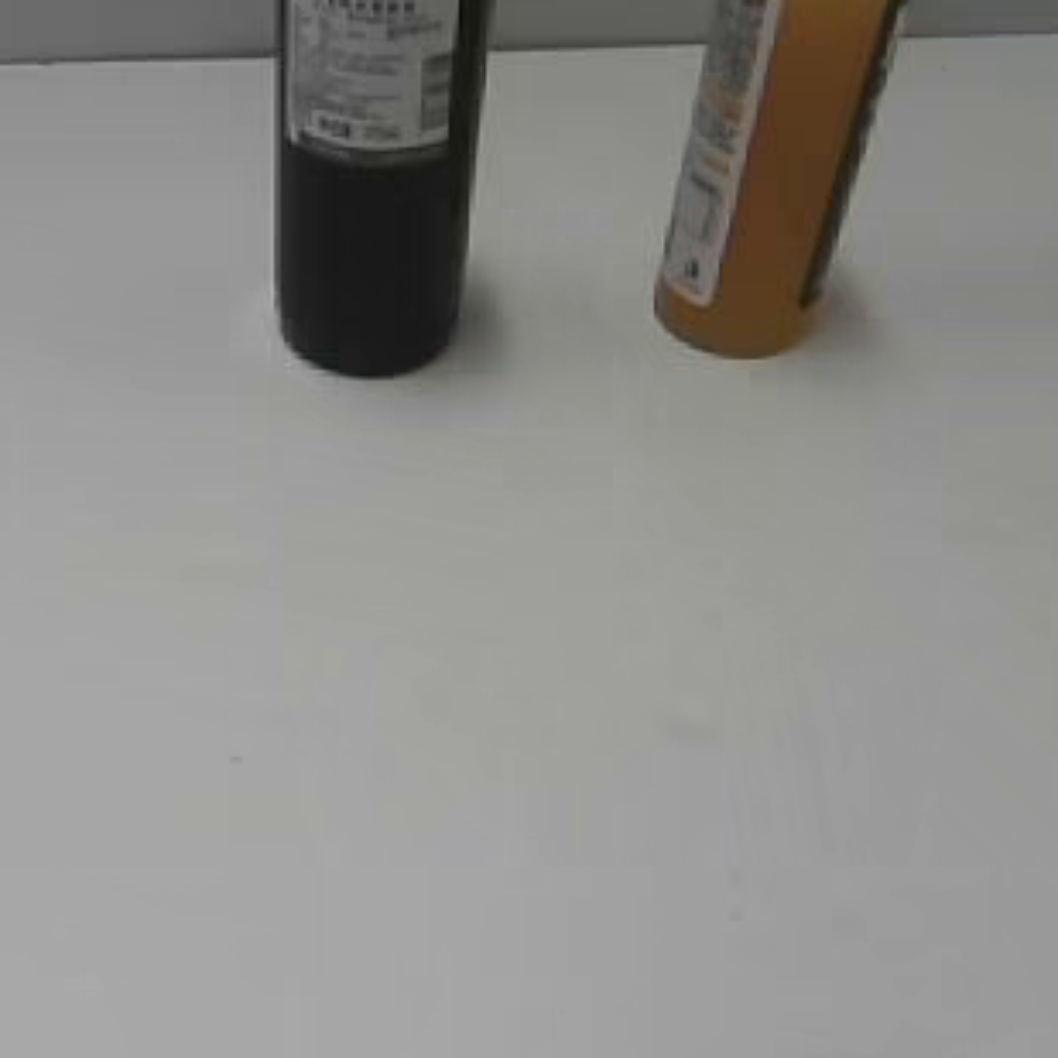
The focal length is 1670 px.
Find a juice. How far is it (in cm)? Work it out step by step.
Position in the image: (381, 179)
Edge pixels: (275, 184), (474, 184)
Size in pixels = 474 − 275 = 199 px
Real size ≈ 5.7 cm
Distance from the camera = focal length × real size ÷ size in pixels = 1670 × 5.7 ÷ 199 = 47.8 cm
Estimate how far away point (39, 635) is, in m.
0.444
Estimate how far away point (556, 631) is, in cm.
44.5
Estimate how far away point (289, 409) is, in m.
0.509
